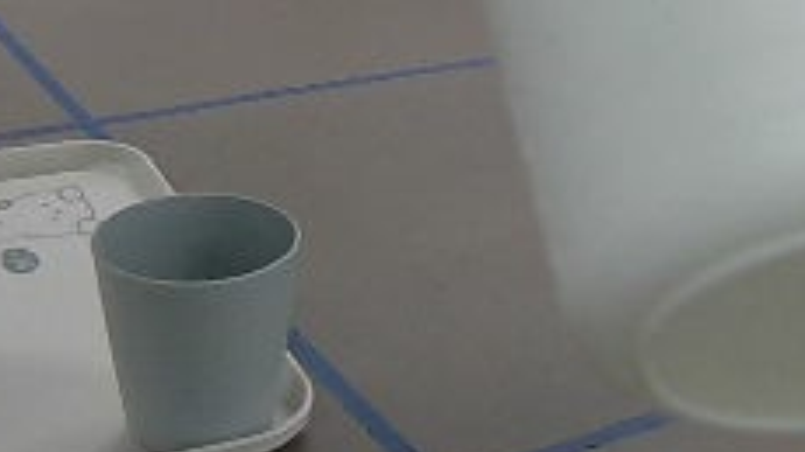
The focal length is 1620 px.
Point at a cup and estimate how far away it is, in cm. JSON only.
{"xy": [190, 264], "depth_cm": 64.1}
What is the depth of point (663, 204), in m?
0.19
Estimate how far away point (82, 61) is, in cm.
100.1
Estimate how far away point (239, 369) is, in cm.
61.1
